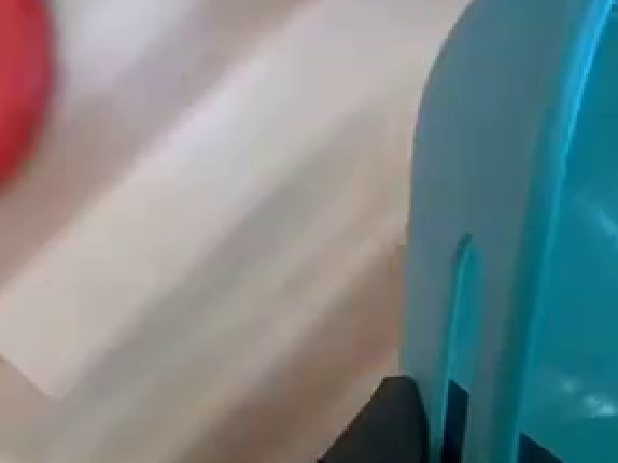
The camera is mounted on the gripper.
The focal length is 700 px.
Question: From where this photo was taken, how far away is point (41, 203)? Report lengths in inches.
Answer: 11.0 in

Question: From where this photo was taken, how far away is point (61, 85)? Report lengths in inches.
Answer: 10.9 in

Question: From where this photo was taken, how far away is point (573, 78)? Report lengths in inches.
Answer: 2.3 in

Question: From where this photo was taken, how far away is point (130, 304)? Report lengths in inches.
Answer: 11.3 in

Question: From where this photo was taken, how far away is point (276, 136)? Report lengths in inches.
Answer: 11.3 in

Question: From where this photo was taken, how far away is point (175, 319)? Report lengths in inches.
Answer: 11.4 in

